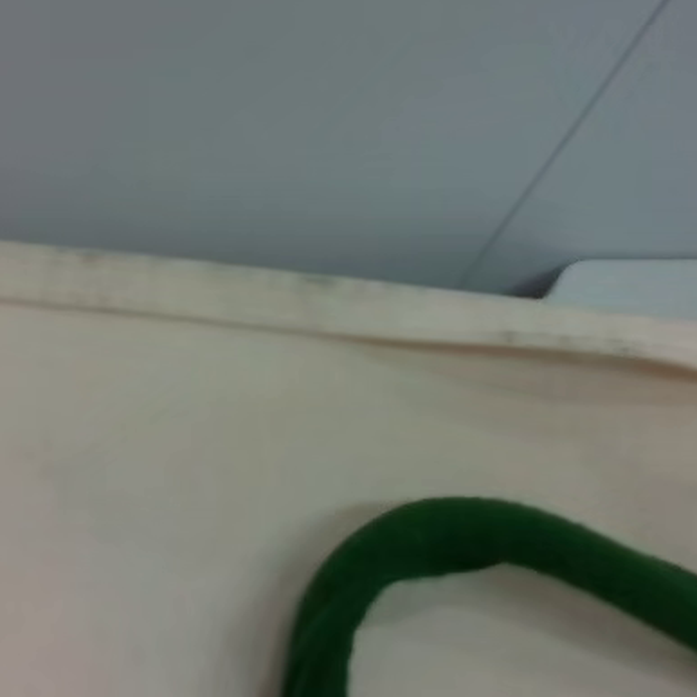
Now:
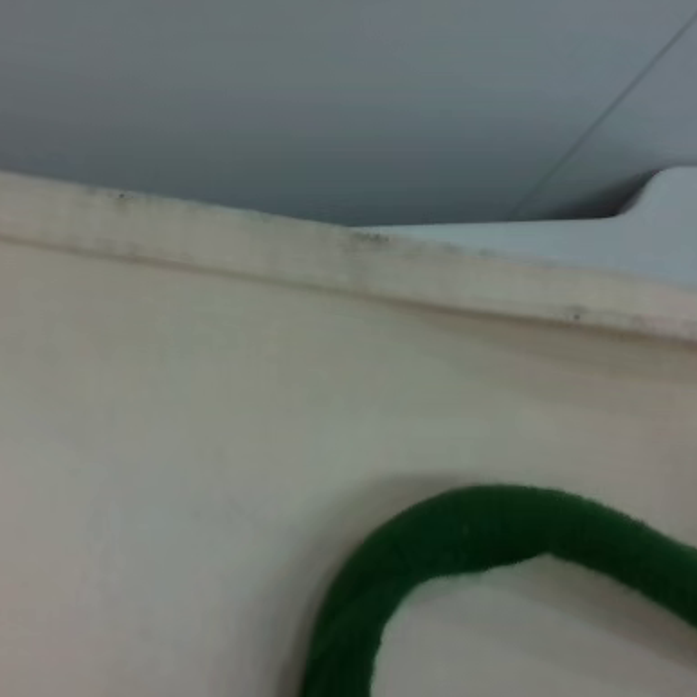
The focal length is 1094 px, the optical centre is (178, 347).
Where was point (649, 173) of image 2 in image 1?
[559, 268]
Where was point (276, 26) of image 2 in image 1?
[211, 128]
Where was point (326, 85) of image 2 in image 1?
[260, 185]
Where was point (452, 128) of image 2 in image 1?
[376, 226]
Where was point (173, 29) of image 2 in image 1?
[120, 134]
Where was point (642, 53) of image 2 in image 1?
[535, 148]
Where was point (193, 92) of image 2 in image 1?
[140, 195]
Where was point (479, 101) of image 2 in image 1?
[397, 198]
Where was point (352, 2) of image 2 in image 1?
[276, 105]
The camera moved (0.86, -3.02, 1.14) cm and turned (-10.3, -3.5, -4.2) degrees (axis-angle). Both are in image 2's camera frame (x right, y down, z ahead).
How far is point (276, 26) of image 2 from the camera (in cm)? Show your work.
Same point in image 1: (211, 128)
Lens distortion: small
With the camera's turn undone = (211, 128) rotated by (10.3, 3.5, 4.2) degrees = (306, -82)
Parallax in y = -82 - 26 = -108 px
Pixels from centre = -82 - 347 = -429 px
Depth = (focal length * move down - pixels from centre * move ahead) / parallax = (1094 * (-3.02) - (-429) * 1.14) / (-108) = (-3303.88 - (-489.06)) / (-108) = -2814.82 / (-108) = 26.1 cm
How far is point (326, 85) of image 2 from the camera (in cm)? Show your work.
Same point in image 1: (260, 185)
Lens distortion: small
With the camera's turn undone = (260, 185) rotated by (10.3, 3.5, 4.2) degrees = (353, -16)
Parallax in y = -16 - 85 = -101 px
Pixels from centre = -16 - 347 = -363 px
Depth = (focal length * move down - pixels from centre * move ahead) / parallax = (1094 * (-3.02) - (-363) * 1.14) / (-101) = (-3303.88 - (-413.82)) / (-101) = -2890.06 / (-101) = 28.6 cm
